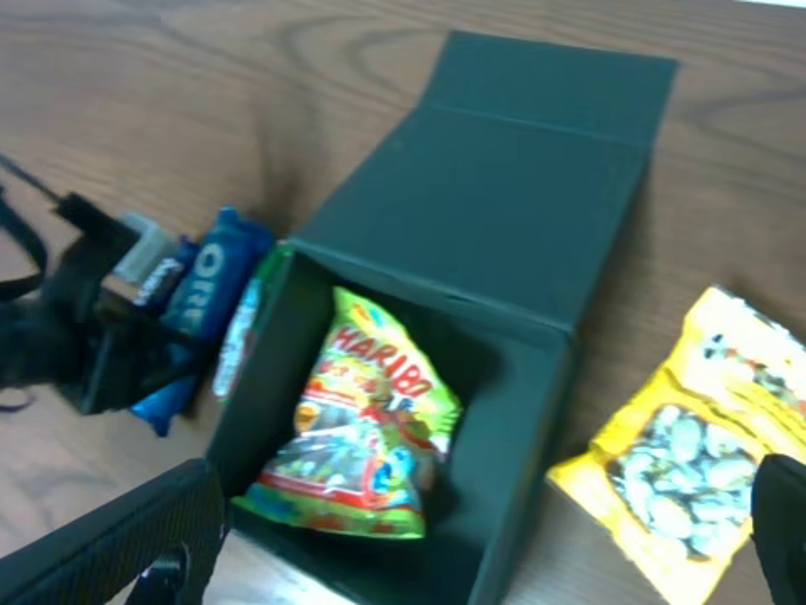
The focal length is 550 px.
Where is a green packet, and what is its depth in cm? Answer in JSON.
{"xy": [343, 484], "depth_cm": 37.2}
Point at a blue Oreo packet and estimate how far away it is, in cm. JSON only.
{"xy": [239, 241], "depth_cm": 44.2}
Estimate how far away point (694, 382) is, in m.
0.336
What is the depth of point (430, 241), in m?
0.356
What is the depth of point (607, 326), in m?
0.380
